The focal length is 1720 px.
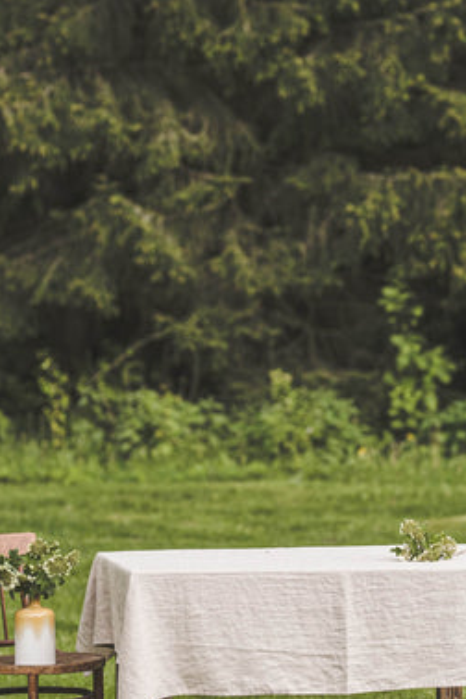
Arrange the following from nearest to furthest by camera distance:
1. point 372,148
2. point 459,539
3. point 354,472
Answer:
point 459,539
point 354,472
point 372,148

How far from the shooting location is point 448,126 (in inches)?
705

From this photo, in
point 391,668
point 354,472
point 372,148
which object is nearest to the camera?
point 391,668

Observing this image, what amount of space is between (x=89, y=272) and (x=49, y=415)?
59.5 inches

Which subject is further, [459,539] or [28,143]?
[28,143]

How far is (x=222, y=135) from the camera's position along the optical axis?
60.8 feet

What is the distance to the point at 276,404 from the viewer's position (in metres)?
17.8

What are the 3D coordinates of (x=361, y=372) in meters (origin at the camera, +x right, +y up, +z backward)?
(1.42, -0.26, -18.98)

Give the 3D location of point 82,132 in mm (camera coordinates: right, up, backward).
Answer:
(-1528, 2204, -17483)

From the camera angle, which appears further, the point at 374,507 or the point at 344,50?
the point at 344,50

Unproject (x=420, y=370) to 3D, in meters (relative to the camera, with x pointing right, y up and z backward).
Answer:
(2.03, -0.23, -18.58)

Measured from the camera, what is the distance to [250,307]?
18.1 meters

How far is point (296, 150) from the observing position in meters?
19.5

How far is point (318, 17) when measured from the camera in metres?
18.0

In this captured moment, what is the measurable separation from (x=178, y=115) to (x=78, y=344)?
2.97 meters

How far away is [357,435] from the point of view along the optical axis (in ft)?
55.5

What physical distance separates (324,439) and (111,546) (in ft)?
17.8

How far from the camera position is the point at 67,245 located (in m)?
18.0

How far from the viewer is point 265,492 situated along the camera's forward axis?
14.6 metres

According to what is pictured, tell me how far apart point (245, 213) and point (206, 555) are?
12.5 metres

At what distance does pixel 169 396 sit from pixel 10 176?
3134mm

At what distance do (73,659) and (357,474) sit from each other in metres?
9.36

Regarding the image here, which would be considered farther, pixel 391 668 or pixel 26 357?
pixel 26 357
